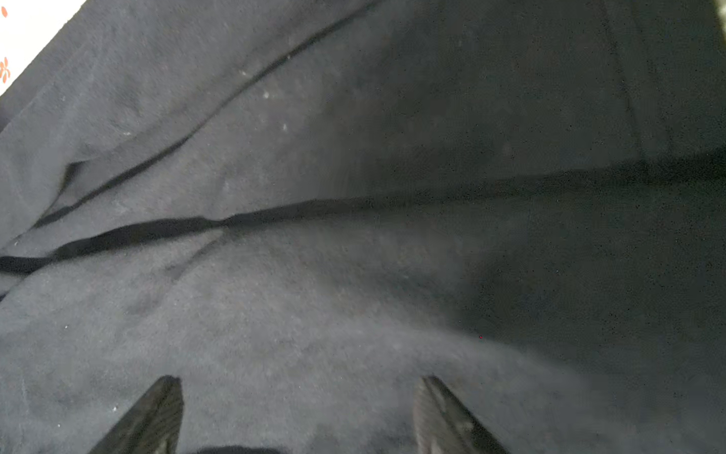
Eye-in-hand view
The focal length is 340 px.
### How much distance separates the camera from point (561, 29)?
A: 0.18 m
B: 0.11 m
C: 0.29 m
D: 0.45 m
B

### Is the separation between point (416, 151) and the camera under 0.06 m?
A: Yes
B: No
B

### What distance separates point (112, 52) from point (673, 407)?
A: 0.40 m
B: 0.24 m
B

### So how far away from us is point (414, 76) in this picture?
A: 0.56 m
B: 0.13 m
C: 0.27 m
D: 0.06 m
B

### What's the camera depth reading for point (673, 407)?
A: 0.12 m
B: 0.20 m
A

### Tell me if point (231, 262) is nearer to the camera than 0.4 m.
A: Yes
B: No
A

